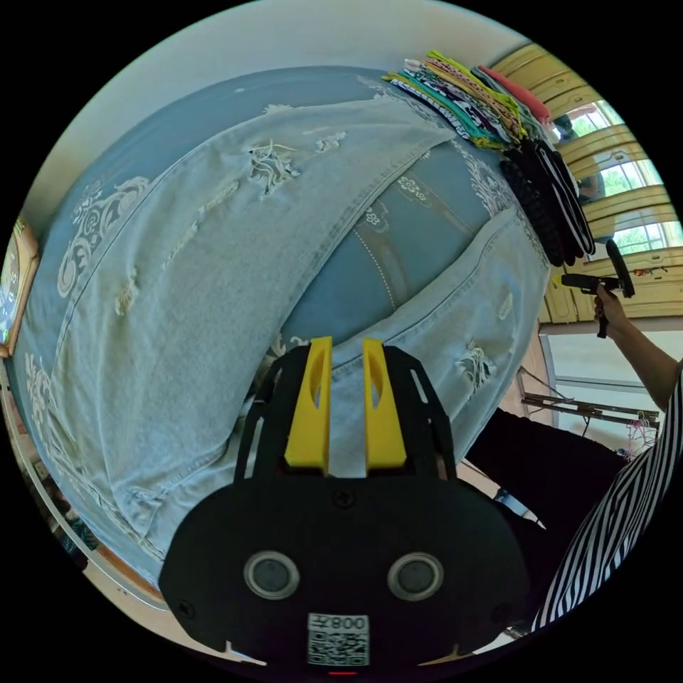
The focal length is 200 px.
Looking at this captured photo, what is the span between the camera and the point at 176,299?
11.2 cm

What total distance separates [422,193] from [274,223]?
173 mm

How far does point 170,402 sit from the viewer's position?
4.42 inches

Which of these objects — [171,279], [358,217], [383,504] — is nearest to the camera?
[383,504]

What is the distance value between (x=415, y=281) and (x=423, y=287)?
0.01 metres

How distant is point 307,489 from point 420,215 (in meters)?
0.24

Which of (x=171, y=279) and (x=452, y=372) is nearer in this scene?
(x=171, y=279)

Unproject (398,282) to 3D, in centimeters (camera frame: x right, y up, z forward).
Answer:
(4.8, 5.9, 16.9)

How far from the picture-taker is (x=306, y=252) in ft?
0.48

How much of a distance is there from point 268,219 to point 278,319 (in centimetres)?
8.5

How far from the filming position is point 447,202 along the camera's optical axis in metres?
0.19

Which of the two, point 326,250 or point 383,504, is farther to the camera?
point 326,250

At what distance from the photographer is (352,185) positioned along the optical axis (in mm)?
160

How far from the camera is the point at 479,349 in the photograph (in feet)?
0.65

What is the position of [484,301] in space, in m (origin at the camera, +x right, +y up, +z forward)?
(0.167, 0.055, 0.200)

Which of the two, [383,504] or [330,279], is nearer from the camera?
[383,504]

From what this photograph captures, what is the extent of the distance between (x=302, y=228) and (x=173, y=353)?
141 mm

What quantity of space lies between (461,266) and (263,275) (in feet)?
0.66

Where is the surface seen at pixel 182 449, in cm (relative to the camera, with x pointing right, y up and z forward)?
(-12.8, -8.0, 11.4)

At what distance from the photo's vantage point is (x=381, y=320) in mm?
161

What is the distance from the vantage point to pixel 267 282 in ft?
0.45

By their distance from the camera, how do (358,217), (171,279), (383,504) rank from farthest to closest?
1. (358,217)
2. (171,279)
3. (383,504)

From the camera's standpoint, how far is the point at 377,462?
0.206 feet
